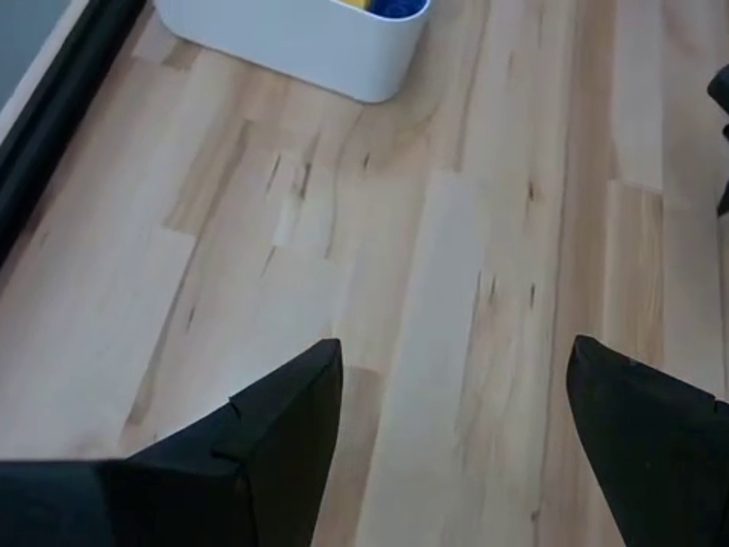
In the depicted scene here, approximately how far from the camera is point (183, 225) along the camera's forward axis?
12.23 inches

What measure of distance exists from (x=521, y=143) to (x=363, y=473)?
9.90 inches

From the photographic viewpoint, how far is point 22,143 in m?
0.304

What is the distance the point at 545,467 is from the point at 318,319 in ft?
0.520

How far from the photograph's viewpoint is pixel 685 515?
64 millimetres

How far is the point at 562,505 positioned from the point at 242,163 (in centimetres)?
28.6

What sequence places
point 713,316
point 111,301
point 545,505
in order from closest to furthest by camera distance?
point 545,505 → point 111,301 → point 713,316

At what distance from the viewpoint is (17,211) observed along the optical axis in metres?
0.297

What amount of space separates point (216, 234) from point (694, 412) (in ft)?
0.930

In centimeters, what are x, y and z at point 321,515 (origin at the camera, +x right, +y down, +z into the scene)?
(-2.2, 12.7, 25.9)

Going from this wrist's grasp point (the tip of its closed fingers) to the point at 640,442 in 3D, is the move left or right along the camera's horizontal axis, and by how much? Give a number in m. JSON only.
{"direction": "right", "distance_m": 0.024}

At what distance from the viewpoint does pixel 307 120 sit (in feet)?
1.135

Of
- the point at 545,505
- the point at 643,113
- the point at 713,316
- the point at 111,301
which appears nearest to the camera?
the point at 545,505

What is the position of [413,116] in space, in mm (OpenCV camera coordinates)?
(36, -114, 355)

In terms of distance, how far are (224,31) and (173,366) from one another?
0.721 feet

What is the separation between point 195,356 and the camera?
283 mm

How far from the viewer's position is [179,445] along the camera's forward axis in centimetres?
6.3

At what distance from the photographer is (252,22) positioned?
31.7 centimetres

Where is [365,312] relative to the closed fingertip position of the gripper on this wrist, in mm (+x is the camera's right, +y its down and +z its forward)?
(-19, 3, 192)

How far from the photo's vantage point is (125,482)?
3.9 centimetres

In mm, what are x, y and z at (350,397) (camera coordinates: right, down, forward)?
(-8, 71, 281)

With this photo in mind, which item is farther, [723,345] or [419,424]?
[723,345]

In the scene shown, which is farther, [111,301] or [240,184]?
[240,184]

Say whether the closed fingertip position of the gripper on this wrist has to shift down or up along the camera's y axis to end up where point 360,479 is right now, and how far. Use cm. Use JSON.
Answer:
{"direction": "down", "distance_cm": 9.2}

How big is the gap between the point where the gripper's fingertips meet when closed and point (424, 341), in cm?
19.0

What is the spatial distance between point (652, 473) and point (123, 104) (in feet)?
1.191
